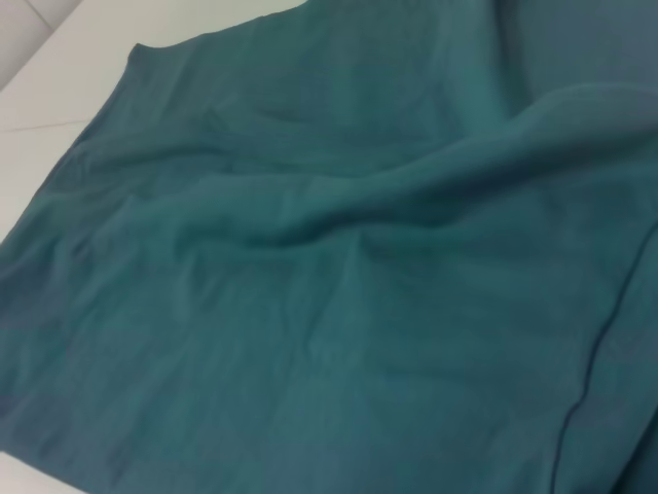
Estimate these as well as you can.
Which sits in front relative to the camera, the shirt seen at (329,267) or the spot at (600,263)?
spot at (600,263)

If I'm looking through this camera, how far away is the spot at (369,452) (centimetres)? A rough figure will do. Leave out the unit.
25

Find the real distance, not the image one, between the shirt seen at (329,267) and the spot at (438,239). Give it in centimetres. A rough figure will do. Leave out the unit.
6

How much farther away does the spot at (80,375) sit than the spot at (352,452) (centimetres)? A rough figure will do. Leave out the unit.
11

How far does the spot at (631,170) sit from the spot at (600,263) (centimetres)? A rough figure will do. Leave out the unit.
5

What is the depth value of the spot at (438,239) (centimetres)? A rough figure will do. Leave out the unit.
31

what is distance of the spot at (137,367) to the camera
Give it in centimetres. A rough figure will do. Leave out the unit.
35

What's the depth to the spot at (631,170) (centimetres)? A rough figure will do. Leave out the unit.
28

